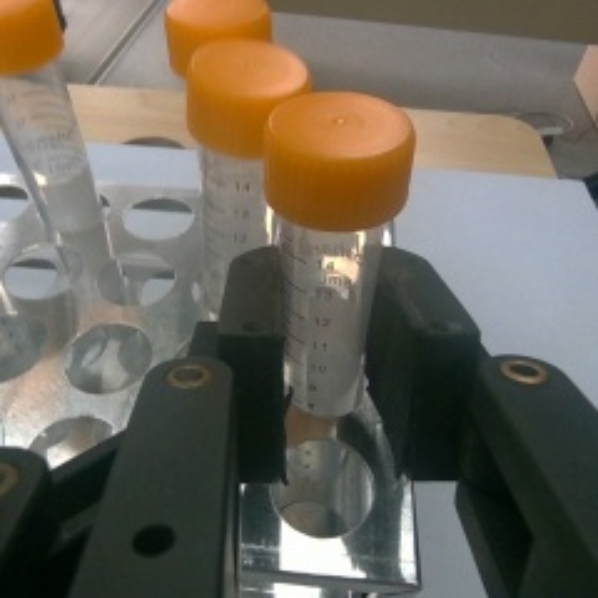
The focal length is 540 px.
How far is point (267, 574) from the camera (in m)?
0.09
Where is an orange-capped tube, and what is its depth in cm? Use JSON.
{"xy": [340, 135], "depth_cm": 6.8}
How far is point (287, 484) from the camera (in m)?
0.09
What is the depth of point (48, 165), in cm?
12.5
